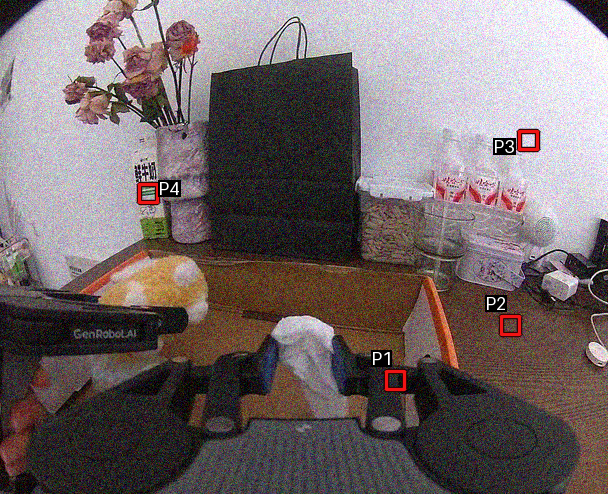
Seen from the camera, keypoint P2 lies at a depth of 285 mm.
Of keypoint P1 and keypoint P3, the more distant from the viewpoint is keypoint P3.
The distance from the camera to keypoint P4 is 538 mm.
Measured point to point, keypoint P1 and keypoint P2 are 316 mm apart.
